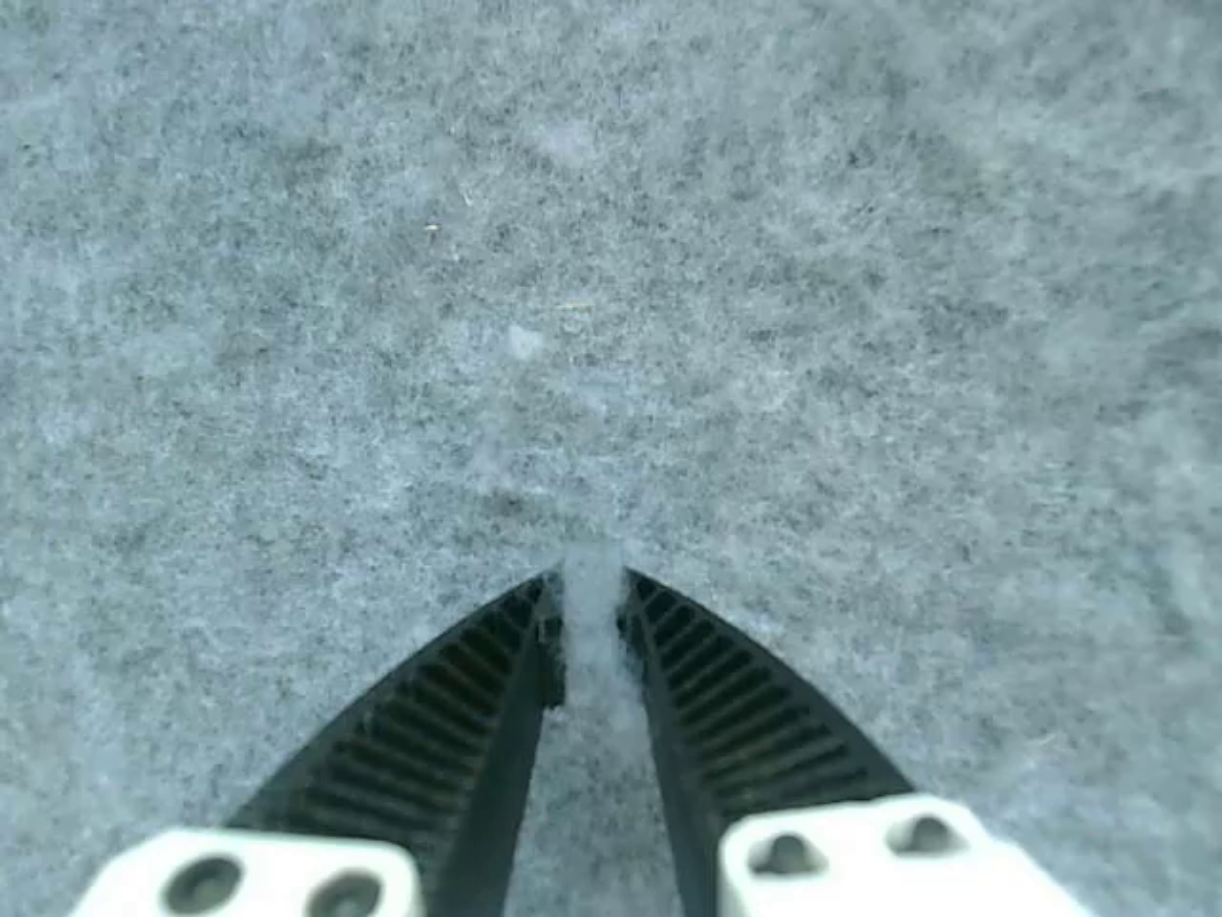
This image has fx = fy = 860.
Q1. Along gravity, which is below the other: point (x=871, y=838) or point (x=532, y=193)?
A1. Point (x=532, y=193).

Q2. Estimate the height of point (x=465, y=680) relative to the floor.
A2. ~3.4 centimeters.

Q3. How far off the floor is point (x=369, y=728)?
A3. ~4.7 centimeters.

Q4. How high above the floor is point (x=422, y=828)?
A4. ~5.7 centimeters.

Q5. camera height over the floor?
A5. ~13.2 centimeters.

